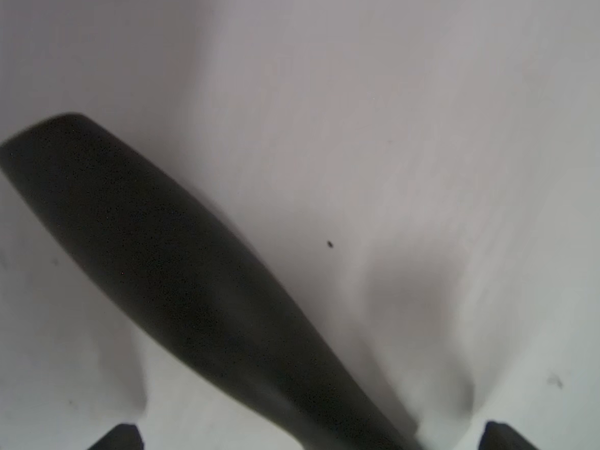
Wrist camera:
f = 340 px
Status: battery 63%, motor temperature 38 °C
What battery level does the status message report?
63%
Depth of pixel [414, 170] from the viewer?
roughly 0.090m
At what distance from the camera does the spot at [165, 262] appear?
roughly 0.078m
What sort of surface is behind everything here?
A pale, whitish surface
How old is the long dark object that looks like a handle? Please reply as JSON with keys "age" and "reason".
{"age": null, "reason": "The photo can't show how old it is."}
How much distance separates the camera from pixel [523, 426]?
roughly 0.104m
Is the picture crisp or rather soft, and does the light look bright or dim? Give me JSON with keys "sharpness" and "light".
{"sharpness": "soft", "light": "dim"}
